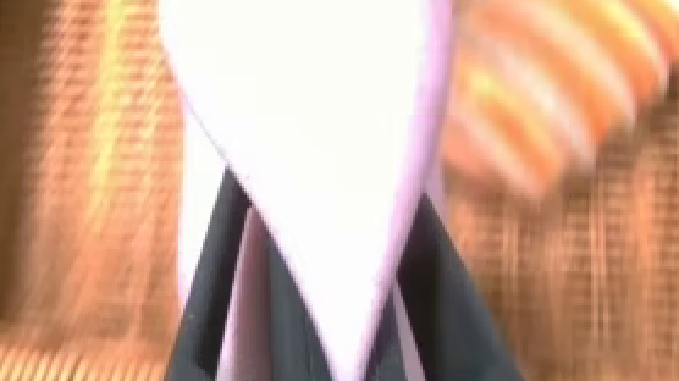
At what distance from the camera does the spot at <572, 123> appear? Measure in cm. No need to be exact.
approximately 24 cm

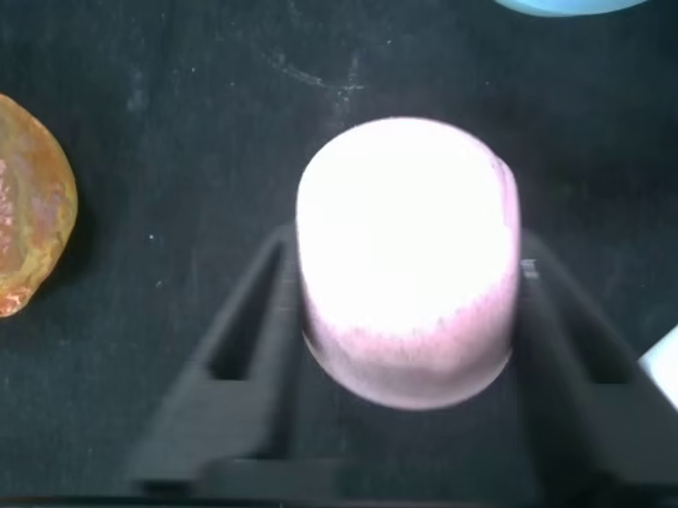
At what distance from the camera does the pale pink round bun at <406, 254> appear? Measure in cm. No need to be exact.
approximately 9 cm

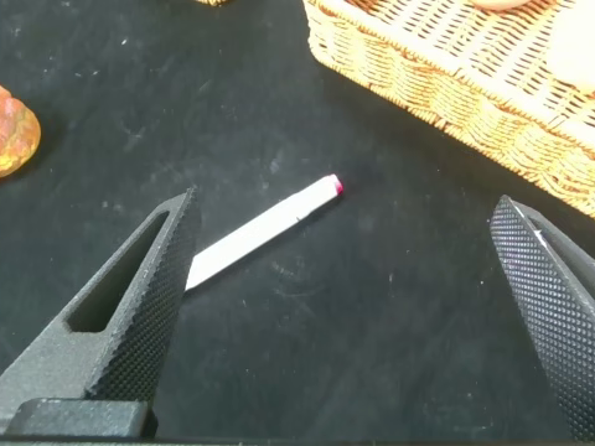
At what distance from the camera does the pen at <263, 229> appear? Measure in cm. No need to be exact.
approximately 28 cm

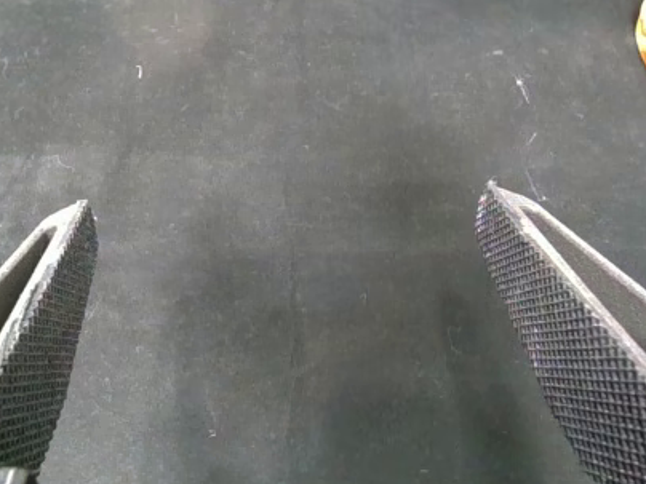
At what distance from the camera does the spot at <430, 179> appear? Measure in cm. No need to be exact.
approximately 23 cm

